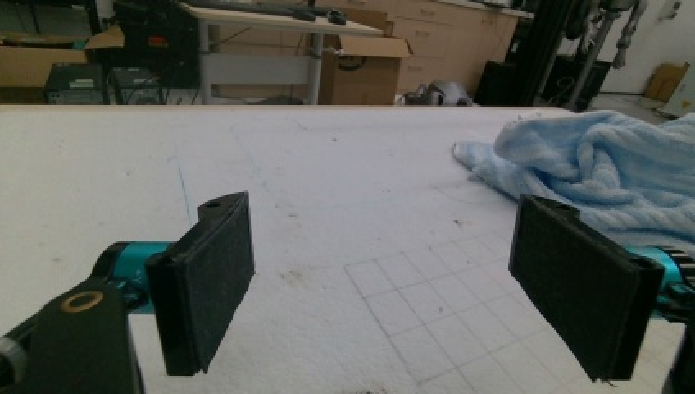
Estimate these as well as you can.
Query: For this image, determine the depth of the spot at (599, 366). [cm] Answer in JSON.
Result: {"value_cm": 6.7}
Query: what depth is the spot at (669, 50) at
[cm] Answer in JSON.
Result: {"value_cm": 356.1}
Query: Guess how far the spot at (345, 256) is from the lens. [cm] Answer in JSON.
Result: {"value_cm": 20.4}
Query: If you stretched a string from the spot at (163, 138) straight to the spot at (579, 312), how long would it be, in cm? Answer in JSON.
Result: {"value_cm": 32.0}
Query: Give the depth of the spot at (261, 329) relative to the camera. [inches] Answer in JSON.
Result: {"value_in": 6.1}
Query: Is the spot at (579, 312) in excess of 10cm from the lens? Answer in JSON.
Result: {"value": false}
